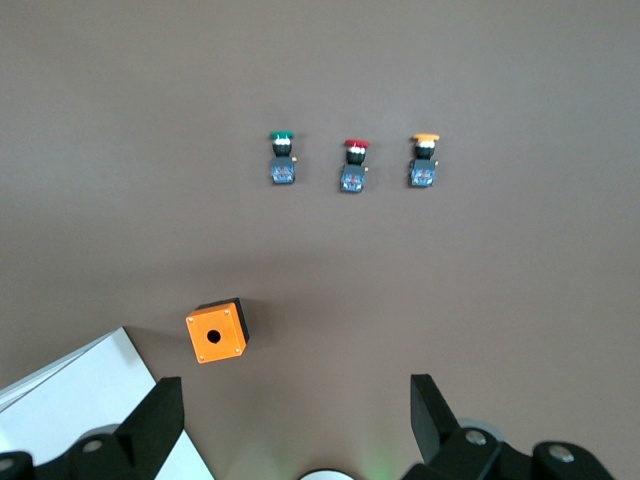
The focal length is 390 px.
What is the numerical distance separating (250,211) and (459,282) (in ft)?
1.191

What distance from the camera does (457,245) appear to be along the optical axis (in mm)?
630

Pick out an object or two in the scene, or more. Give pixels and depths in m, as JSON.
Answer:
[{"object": "yellow button", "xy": [424, 160], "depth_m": 0.590}]

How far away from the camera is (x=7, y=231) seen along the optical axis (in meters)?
0.647

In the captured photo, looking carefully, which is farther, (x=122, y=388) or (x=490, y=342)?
(x=490, y=342)

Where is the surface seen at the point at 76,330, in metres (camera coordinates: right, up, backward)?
(-0.429, -0.155, -0.669)

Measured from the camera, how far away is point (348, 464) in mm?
696

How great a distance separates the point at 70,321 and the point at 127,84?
0.413m

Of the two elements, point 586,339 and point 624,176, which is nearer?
point 624,176

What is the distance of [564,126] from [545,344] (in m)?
0.358

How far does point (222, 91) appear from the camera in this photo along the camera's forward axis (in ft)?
1.980

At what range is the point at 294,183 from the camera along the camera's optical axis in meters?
0.623

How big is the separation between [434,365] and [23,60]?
0.831 m

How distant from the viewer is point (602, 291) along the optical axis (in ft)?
2.082

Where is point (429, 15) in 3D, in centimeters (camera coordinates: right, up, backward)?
(16.1, 34.0, -57.7)

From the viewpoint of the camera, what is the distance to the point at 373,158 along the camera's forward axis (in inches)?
24.16

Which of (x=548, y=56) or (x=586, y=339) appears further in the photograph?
(x=586, y=339)

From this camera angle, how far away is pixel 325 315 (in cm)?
65.4
